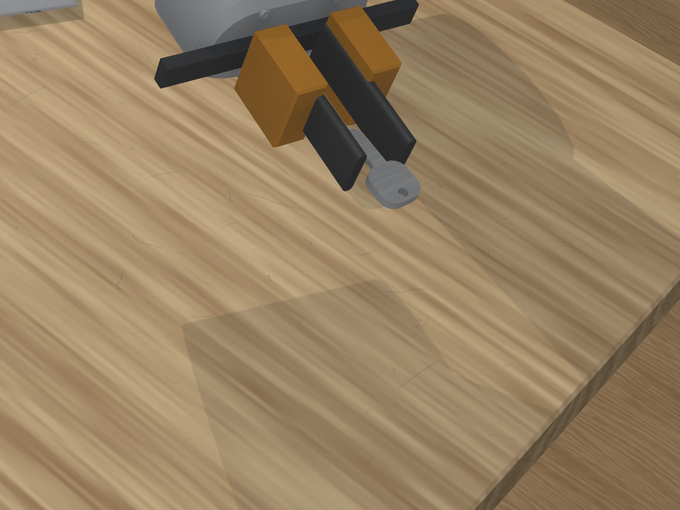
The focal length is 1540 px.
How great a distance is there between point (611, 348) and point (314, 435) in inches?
5.84

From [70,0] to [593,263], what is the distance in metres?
0.329

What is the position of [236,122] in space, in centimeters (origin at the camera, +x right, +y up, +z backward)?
(-5.5, 7.0, -81.7)

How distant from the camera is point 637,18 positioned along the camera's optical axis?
2054 mm

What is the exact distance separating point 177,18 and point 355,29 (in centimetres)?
6.9

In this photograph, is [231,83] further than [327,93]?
Yes

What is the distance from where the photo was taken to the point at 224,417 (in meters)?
0.710

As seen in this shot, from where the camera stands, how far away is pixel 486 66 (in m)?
0.841

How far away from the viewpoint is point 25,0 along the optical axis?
2.814ft

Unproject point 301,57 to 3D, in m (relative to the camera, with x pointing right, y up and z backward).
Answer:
(-0.015, 0.075, -0.588)

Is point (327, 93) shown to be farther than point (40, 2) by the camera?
No

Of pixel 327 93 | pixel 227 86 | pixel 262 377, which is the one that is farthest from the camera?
pixel 227 86

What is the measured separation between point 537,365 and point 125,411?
193mm

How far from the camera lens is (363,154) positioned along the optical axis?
0.575m

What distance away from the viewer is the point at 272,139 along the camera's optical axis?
1.969 feet

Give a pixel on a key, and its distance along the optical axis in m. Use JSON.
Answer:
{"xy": [387, 177], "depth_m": 0.585}

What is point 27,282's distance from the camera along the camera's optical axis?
75.5 cm

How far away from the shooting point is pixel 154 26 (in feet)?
2.816
